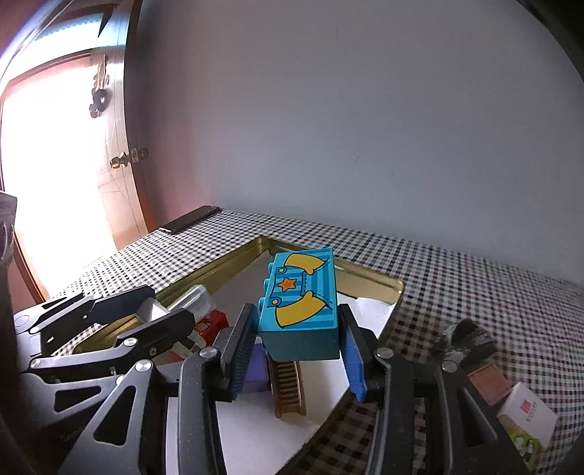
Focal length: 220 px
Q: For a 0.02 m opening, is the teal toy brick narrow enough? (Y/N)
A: N
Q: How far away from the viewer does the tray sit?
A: The depth is 0.21 m.
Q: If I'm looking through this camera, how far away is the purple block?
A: I'd estimate 0.15 m.
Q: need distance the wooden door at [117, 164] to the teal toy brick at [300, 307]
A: My estimate is 0.88 m.
